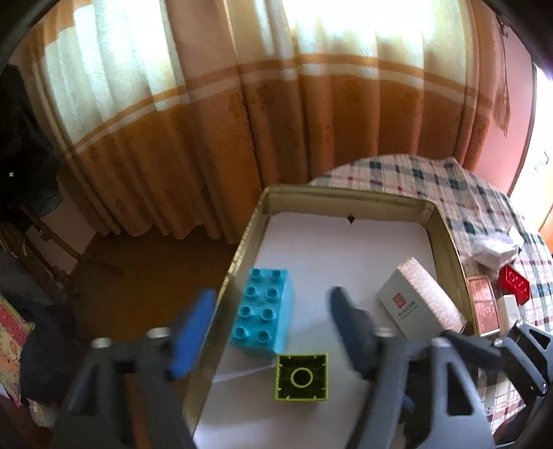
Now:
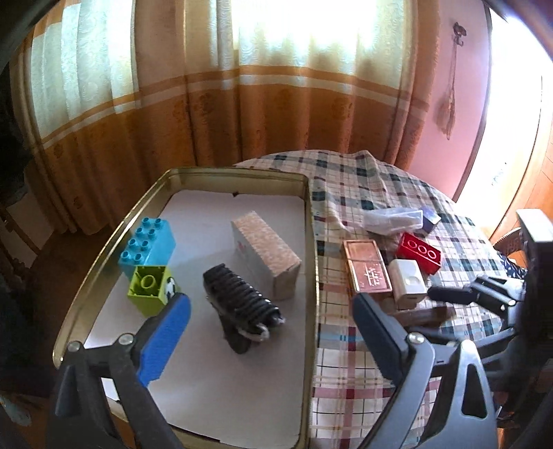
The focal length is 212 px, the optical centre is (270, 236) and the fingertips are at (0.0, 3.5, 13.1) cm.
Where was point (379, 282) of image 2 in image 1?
[493, 322]
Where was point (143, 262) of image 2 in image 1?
[274, 343]
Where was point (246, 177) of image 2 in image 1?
[368, 200]
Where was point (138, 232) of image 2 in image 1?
[249, 294]
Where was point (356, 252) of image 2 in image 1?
[476, 292]
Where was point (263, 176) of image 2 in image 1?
[388, 200]
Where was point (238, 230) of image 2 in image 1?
[409, 283]
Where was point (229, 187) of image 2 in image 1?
[342, 210]
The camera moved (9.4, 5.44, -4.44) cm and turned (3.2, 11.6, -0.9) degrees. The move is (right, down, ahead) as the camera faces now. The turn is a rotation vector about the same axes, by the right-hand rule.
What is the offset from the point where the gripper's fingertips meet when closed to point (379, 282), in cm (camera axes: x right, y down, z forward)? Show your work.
In image 1: (493, 322)
Lens distortion: too large to triangulate
Depth: about 19.1 cm
Right of the camera: about 11.1 cm
Down from the camera: about 4.6 cm
Offset = (right, down, depth) - fingertips = (11.1, 4.6, 19.1) - (0.0, 3.5, 13.1) = (11.1, 1.1, 6.0) cm
Is that point where the fingertips would close? no
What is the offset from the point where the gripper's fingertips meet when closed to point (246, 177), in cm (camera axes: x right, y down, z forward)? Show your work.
In image 1: (368, 200)
Lens distortion: too large to triangulate
Depth: about 27.7 cm
Right of the camera: about -3.2 cm
Down from the camera: about -8.0 cm
Offset = (right, down, depth) - fingertips = (-3.2, -8.0, 27.7) - (0.0, 3.5, 13.1) = (-3.2, -11.5, 14.6) cm
Is that point where the fingertips would close? no
